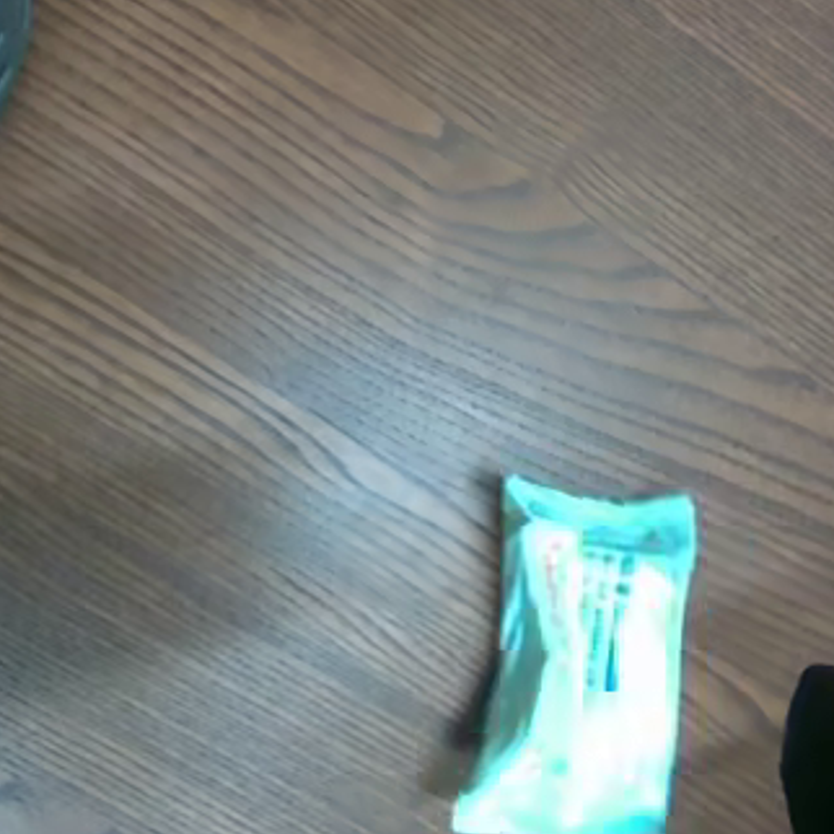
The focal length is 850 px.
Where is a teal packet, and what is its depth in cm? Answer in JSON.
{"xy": [573, 773], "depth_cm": 29.8}
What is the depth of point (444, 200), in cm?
31.7
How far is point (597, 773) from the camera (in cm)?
30.0
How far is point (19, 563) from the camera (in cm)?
29.0
